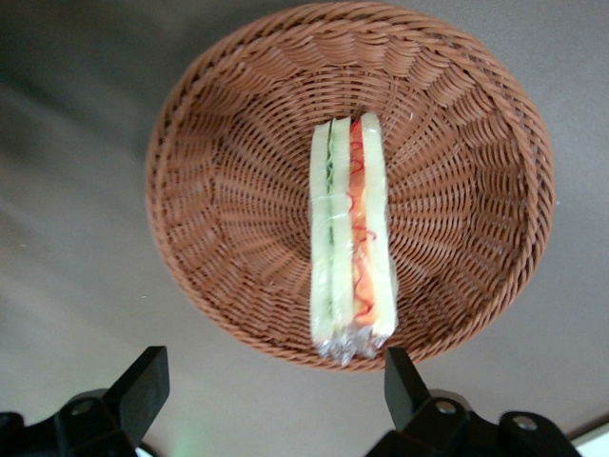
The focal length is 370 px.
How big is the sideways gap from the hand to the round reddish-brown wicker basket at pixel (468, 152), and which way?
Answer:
5 inches to the right
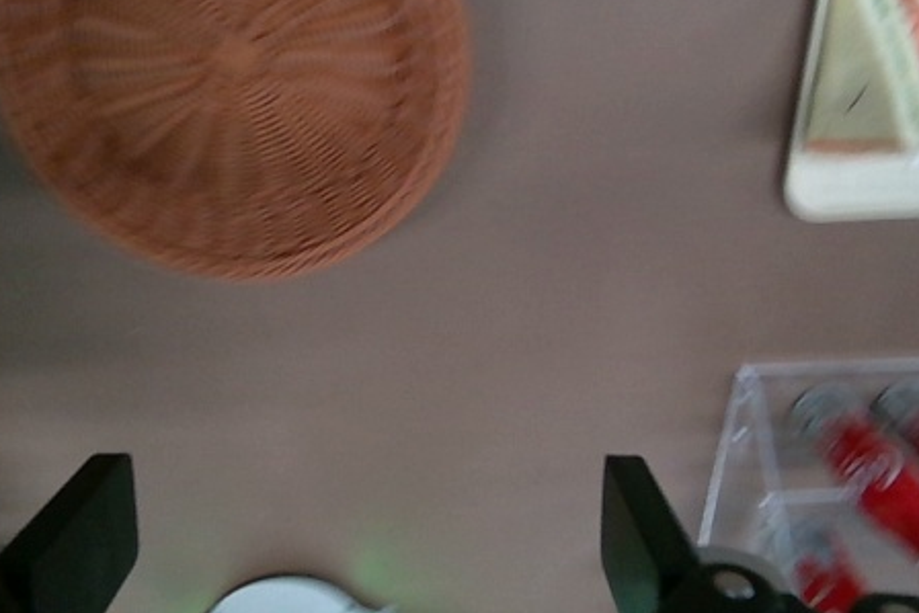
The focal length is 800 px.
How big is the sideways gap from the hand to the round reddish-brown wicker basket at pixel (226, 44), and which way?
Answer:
5 inches to the left
